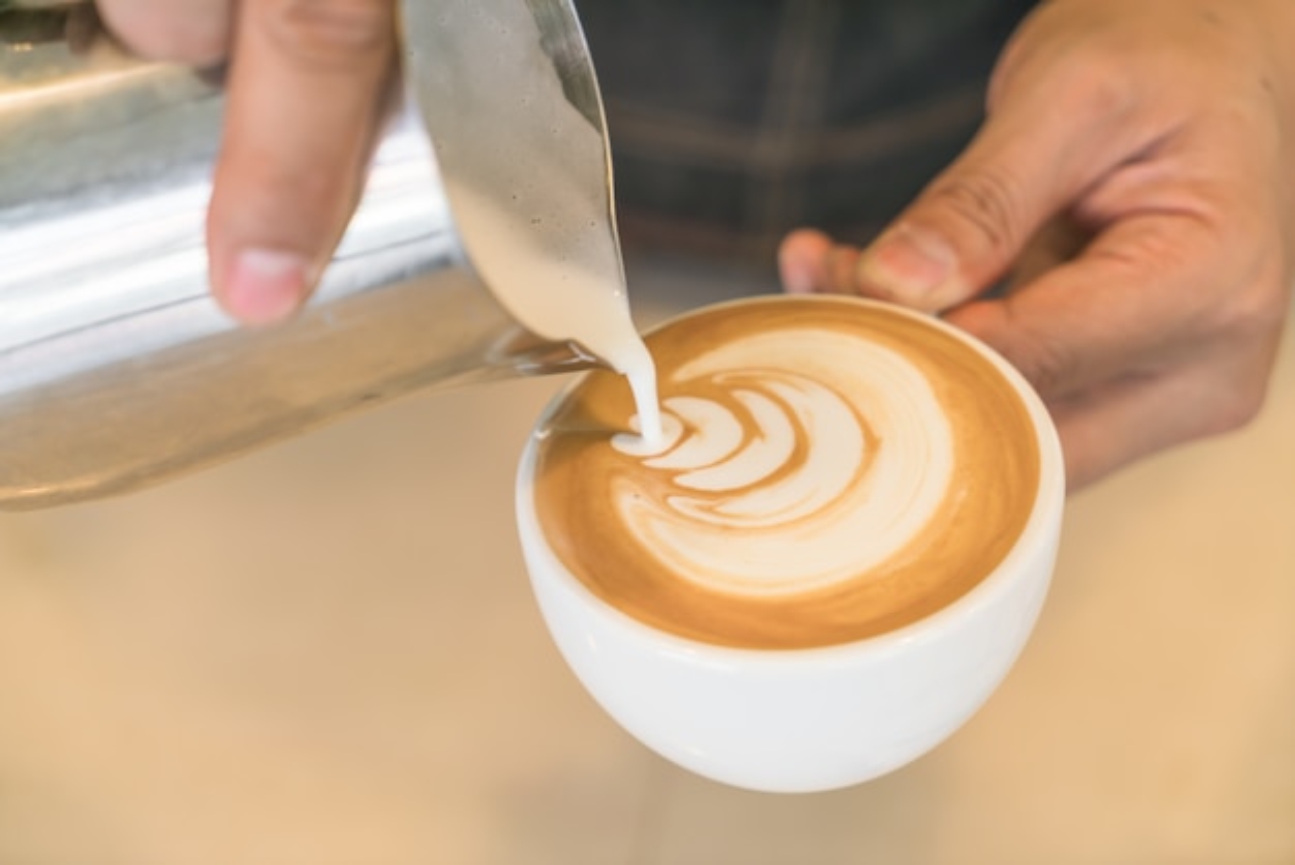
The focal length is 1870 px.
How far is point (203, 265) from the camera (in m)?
0.317
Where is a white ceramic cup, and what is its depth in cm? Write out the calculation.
Location: (807, 683)
Edge pixels: (592, 692), (1031, 625)
Size in the image = √((1031 - 592)² + (692 - 625)²) = 444 px
True size ≈ 8.1 cm
Depth = focal length · true size / size in the image = 1870 · 8.1 / 444 = 34.1 cm
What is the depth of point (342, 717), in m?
0.465
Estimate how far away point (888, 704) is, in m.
0.336
